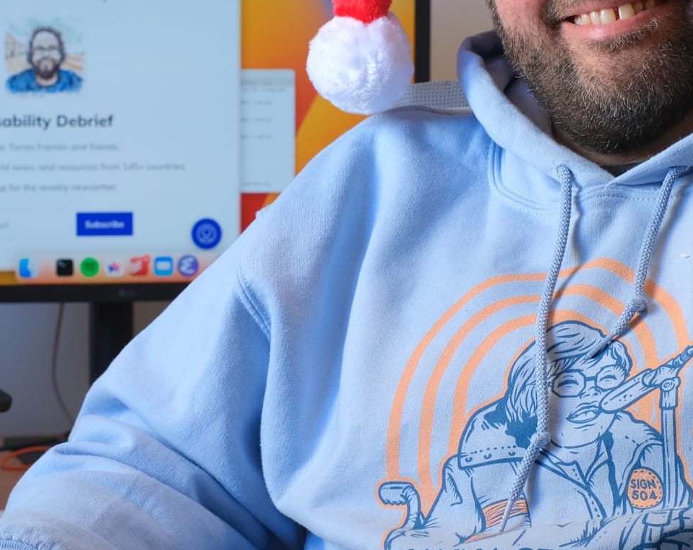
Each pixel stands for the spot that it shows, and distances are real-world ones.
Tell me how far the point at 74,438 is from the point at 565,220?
42cm

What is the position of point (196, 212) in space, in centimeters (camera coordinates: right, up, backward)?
(-17, 7, -156)

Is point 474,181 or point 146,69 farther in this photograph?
point 146,69

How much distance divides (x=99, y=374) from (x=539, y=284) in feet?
2.51

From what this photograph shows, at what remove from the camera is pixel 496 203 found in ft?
3.54

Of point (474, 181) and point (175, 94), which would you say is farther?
point (175, 94)

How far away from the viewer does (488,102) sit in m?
1.11

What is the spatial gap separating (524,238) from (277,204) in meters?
0.21

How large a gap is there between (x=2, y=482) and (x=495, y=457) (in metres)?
0.66

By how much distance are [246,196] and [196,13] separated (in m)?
0.21

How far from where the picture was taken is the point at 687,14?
42.1 inches

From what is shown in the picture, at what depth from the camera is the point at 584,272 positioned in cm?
100

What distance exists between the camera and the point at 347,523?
3.26ft

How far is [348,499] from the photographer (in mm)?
1004

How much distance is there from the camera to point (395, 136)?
113 centimetres

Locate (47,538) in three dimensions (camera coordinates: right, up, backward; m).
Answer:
(-0.20, -0.18, -0.94)

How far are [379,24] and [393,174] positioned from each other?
0.41ft

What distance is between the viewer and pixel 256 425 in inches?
42.9

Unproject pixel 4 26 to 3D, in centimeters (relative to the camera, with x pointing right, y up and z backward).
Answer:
(-38, 27, -152)

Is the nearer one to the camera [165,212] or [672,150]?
[672,150]

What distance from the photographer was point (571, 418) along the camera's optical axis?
96 cm
